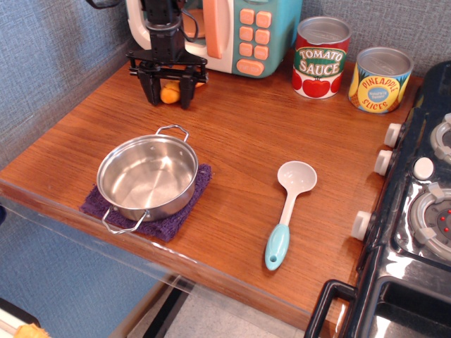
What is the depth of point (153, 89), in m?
0.56
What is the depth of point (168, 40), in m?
0.50
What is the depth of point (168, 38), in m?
0.50
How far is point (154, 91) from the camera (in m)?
0.56
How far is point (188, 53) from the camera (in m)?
0.53
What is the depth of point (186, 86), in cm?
53.2
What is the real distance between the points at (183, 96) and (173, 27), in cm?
8.9
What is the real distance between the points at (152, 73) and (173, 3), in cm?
9.6
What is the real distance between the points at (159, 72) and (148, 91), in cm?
3.0
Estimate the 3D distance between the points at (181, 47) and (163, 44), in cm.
3.6
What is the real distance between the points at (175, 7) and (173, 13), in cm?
0.8
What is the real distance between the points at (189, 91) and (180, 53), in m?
0.05
